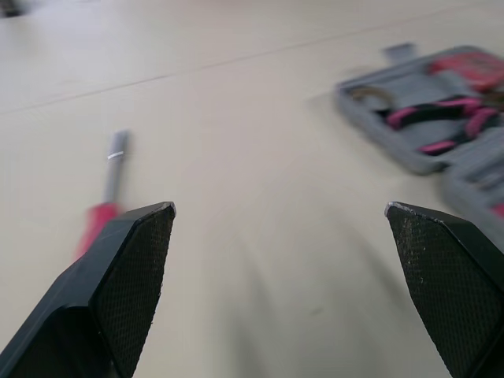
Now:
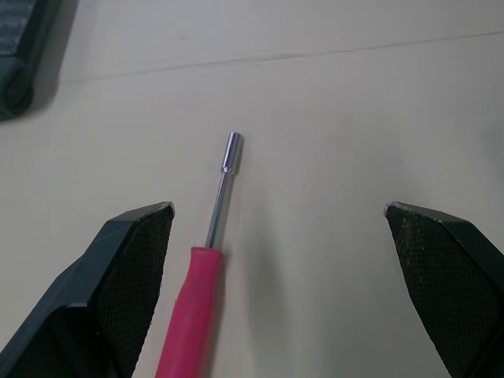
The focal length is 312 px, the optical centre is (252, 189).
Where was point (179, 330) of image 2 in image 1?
hidden
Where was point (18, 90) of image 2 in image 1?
out of view
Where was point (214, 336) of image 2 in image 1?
hidden
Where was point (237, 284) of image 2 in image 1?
hidden
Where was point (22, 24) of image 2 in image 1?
out of view
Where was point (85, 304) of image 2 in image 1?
on the gripper
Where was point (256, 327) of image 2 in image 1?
hidden
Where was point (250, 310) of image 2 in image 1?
hidden
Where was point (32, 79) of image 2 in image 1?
out of view
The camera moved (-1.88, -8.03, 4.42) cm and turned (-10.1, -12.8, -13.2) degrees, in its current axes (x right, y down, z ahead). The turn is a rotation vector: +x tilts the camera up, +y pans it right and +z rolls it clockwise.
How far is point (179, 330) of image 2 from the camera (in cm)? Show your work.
Match in image 1: hidden, so can't triangulate
Estimated depth ~ 14.9 cm
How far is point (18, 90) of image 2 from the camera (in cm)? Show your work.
Match in image 1: out of view, so can't triangulate
Estimated depth ~ 24.4 cm
